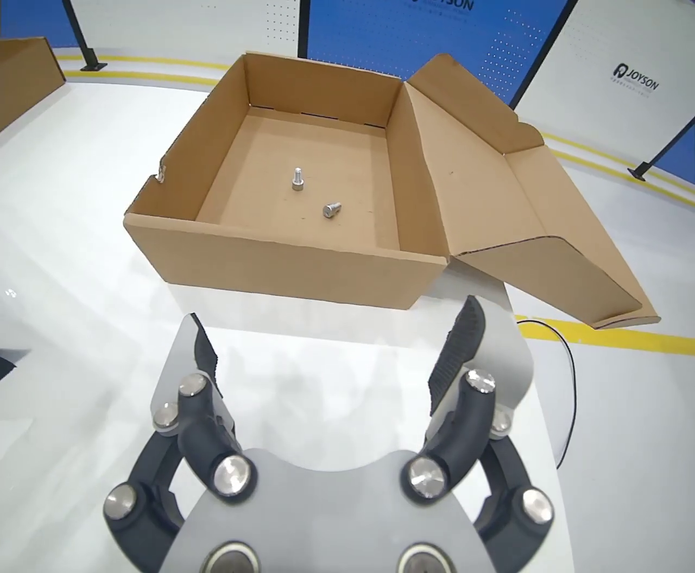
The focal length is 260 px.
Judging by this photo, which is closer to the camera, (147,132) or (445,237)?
(445,237)

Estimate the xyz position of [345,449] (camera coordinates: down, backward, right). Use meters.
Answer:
(0.097, -0.159, 0.007)

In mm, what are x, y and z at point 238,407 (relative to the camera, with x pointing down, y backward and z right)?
(74, -165, -60)

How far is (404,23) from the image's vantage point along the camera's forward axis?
4.775ft

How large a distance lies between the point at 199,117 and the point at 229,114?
0.080 meters

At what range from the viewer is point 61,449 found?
0.141m

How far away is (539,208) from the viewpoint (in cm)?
32.0

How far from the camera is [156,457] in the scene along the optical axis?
75 mm

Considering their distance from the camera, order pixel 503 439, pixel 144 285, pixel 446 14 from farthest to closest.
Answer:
pixel 446 14, pixel 144 285, pixel 503 439

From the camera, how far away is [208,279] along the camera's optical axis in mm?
199

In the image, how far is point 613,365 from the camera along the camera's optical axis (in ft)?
3.469

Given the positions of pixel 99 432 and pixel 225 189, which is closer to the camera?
pixel 99 432

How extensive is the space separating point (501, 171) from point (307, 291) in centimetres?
33.6

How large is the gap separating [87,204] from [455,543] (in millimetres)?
353

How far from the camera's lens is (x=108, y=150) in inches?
11.49

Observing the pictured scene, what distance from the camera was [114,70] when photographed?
163.6 cm

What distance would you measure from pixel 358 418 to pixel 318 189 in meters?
0.231

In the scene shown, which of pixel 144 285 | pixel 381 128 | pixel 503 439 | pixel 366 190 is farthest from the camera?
pixel 381 128

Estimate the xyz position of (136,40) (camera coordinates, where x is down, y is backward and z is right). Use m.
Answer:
(-1.785, -1.674, -1.399)

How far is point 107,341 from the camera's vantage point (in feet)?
0.583

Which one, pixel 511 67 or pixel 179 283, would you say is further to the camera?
pixel 511 67

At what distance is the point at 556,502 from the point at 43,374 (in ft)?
1.129

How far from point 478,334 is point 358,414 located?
0.377ft
